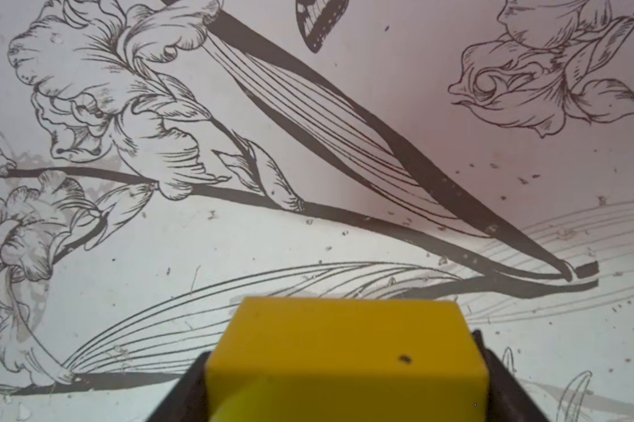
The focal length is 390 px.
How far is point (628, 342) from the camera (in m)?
0.15
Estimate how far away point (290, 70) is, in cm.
17.3
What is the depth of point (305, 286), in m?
0.17
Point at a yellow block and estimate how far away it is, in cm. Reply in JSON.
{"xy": [349, 386], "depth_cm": 8.1}
